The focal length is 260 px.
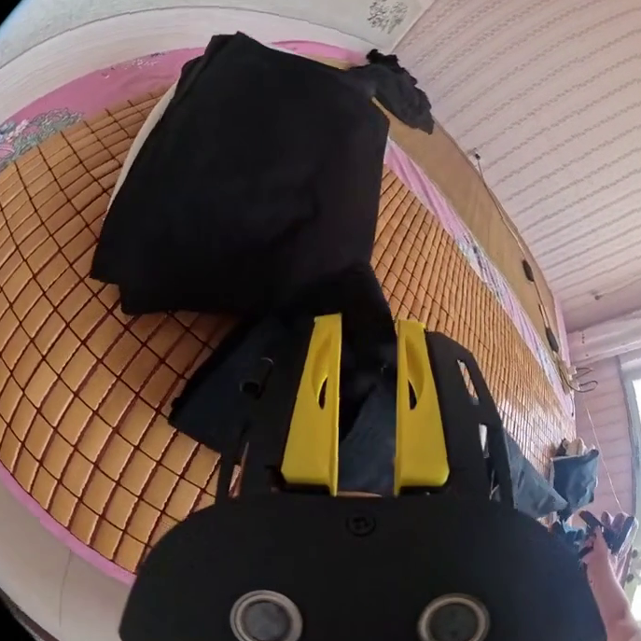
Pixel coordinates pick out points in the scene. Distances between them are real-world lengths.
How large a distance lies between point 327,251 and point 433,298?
36.1cm

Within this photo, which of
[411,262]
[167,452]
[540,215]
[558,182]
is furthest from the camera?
[540,215]

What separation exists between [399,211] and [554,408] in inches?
44.96

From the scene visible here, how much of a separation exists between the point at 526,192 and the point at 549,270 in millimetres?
703

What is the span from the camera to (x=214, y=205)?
204 millimetres

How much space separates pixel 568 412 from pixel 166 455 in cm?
177.5

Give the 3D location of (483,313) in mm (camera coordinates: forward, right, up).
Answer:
(672, 479, 22)

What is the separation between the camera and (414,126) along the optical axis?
934 mm

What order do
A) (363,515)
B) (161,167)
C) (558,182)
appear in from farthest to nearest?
(558,182), (161,167), (363,515)

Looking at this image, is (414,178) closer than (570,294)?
Yes

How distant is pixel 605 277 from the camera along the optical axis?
1263 mm

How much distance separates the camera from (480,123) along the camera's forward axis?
116.5 centimetres

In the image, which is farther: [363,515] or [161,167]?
[161,167]

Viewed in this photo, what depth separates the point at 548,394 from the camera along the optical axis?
831 mm

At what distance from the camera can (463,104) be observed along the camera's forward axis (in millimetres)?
1139

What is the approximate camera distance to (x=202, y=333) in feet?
0.90

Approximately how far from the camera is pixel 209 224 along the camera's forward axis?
205 mm

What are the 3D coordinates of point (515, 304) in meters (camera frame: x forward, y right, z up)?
(0.876, 0.795, 0.065)

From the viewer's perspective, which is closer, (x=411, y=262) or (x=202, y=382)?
(x=202, y=382)

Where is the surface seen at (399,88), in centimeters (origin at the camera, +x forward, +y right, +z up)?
(89.5, 31.3, 109.2)

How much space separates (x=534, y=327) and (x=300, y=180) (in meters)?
1.26

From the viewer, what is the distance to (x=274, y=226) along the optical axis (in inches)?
9.12

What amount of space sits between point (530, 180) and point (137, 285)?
2.06 metres
